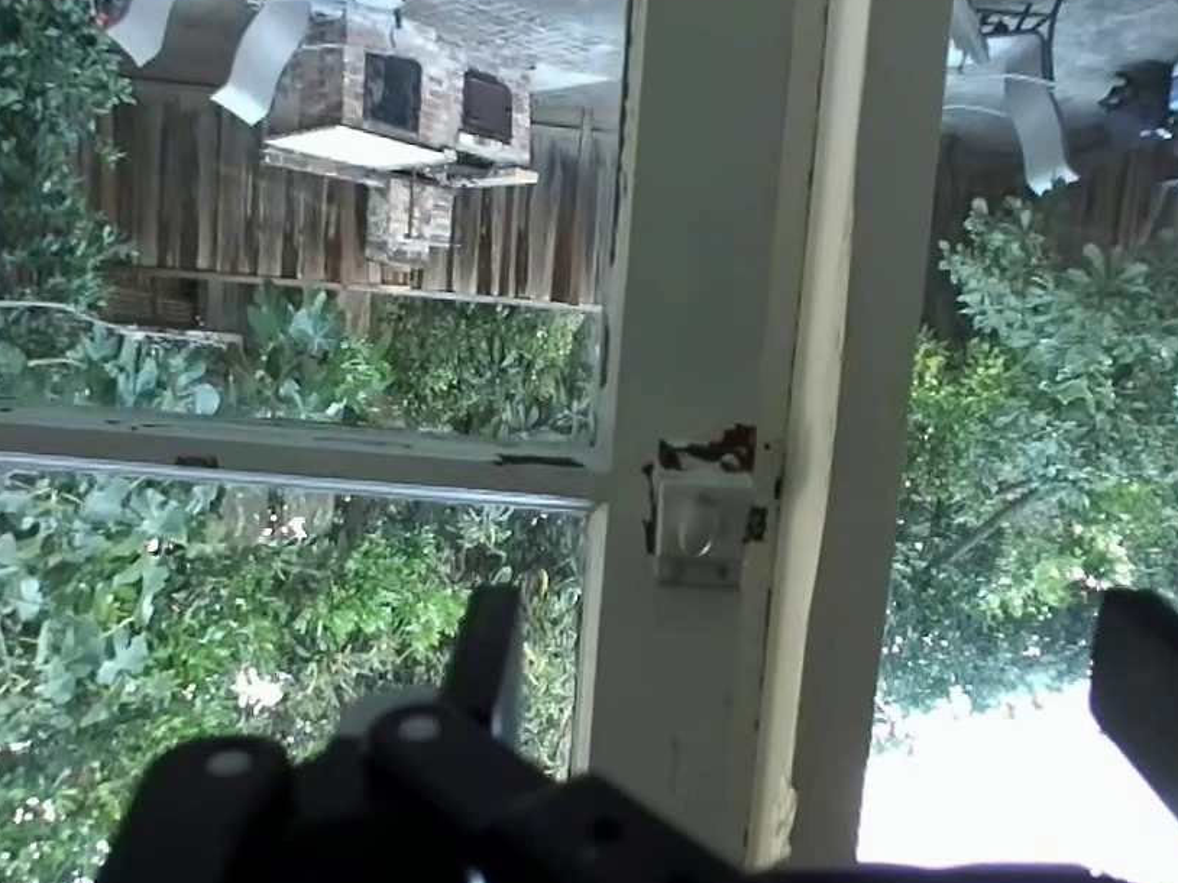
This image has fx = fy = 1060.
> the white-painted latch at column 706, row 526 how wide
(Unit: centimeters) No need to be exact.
3
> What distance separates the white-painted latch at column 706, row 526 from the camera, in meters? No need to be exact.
0.33
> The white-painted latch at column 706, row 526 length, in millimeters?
47
